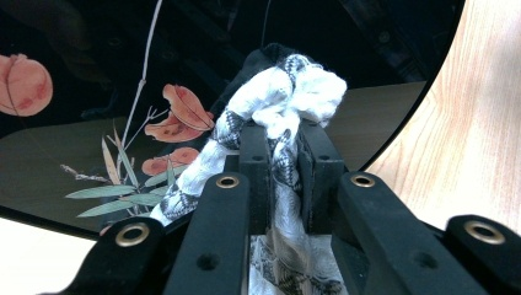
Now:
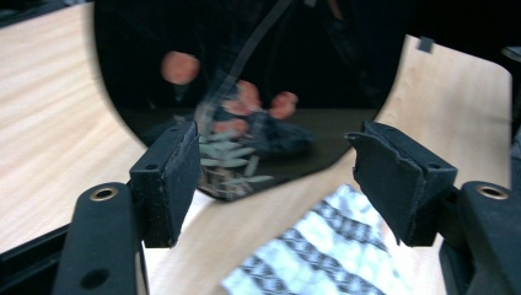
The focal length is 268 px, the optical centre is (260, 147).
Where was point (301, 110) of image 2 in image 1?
moved
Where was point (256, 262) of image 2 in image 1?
out of view
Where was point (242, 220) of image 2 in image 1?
hidden
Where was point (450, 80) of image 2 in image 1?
[509, 26]
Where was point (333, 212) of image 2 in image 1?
hidden
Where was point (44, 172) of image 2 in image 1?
out of view
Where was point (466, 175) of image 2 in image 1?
out of view
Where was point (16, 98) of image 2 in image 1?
out of view
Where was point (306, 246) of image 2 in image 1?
out of view
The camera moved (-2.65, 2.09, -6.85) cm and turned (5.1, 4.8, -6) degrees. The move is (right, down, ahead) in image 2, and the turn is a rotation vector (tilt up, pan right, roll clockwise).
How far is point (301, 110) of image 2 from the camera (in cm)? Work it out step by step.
Match in image 1: it moved, so can't triangulate
Estimated depth ≈ 18.2 cm
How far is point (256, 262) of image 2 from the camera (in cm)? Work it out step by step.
Match in image 1: out of view, so can't triangulate
Estimated depth ≈ 16.5 cm
